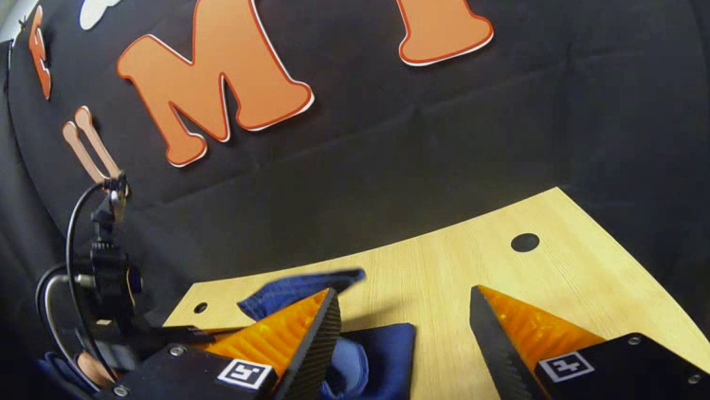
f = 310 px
> closer one? the spot at column 165, row 22 / the spot at column 598, row 152
The spot at column 165, row 22, by the look of it.
> closer one? the folded jeans at column 378, row 382 / the spot at column 173, row 252
The folded jeans at column 378, row 382, by the look of it.
> closer one? the spot at column 397, row 13 / the spot at column 472, row 278
The spot at column 397, row 13, by the look of it.
> closer one? the spot at column 361, row 61 / the spot at column 337, row 157
The spot at column 361, row 61, by the look of it.
